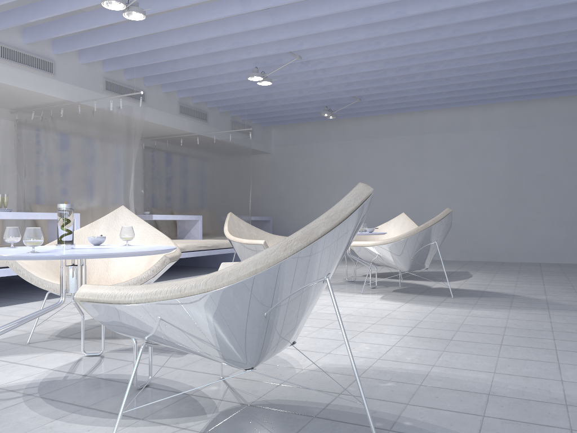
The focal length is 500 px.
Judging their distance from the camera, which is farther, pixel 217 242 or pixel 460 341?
pixel 217 242

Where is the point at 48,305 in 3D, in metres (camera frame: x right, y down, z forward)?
(-1.88, 0.70, 3.92)

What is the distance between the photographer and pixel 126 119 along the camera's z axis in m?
5.16

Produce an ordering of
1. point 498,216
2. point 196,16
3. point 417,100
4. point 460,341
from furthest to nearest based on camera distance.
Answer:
1. point 498,216
2. point 417,100
3. point 196,16
4. point 460,341

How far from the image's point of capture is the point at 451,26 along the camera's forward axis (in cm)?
490

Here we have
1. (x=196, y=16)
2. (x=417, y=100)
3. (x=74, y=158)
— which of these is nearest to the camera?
(x=196, y=16)

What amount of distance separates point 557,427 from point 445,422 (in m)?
0.34

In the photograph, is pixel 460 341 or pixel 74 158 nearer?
pixel 460 341

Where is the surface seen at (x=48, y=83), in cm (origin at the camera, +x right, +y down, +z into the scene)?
(-254, -141, 529)

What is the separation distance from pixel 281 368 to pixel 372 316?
1.34 meters

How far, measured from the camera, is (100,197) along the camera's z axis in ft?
17.4

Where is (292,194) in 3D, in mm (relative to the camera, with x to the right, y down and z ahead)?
(71, -418, 9632)

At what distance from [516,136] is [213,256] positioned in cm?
509

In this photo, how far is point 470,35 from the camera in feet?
16.9

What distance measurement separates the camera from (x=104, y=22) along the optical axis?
4.54 meters

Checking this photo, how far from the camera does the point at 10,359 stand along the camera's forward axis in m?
2.35

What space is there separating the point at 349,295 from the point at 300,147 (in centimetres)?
556

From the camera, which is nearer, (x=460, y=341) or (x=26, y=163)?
(x=460, y=341)

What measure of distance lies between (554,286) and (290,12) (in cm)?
365

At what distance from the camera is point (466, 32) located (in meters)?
4.83

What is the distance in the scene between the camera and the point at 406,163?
8.67 m

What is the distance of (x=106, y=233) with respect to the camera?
3.23 meters

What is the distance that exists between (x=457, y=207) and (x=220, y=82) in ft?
14.5
